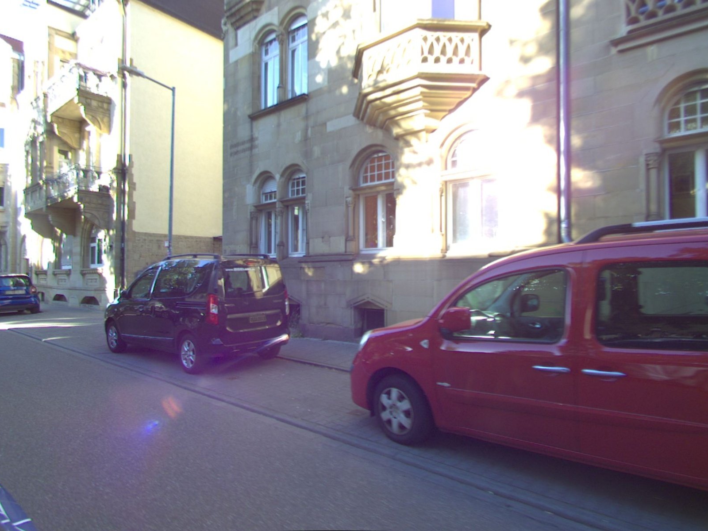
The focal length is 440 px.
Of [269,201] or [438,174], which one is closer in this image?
[438,174]

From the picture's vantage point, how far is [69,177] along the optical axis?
18.8 m

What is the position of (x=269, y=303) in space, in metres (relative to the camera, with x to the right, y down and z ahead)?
(-1.36, 0.59, 6.99)

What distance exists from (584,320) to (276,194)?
8.40 m

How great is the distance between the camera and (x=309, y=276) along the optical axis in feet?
31.5

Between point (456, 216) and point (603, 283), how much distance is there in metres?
5.24

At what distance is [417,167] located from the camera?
806 cm

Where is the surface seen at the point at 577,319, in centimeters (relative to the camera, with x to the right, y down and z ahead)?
(152, 36, 309)

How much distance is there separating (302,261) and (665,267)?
7591mm

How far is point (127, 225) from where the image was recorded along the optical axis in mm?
16287

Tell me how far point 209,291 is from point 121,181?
40.8 ft

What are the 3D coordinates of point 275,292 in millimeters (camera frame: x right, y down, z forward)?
(-1289, 421, 7104)

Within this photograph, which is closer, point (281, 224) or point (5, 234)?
point (281, 224)

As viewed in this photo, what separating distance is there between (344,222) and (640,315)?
6.72 metres

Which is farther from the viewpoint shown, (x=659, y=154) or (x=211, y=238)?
(x=211, y=238)

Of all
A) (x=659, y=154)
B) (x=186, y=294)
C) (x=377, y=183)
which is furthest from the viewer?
(x=377, y=183)

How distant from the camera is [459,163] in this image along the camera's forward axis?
7.87 meters

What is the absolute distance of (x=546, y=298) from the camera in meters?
3.23

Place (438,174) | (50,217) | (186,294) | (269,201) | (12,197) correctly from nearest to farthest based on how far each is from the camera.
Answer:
(186,294) < (438,174) < (269,201) < (50,217) < (12,197)

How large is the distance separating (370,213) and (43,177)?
54.9 ft

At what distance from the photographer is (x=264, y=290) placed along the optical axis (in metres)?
6.82

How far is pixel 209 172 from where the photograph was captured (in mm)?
18995

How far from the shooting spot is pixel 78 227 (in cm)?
1847
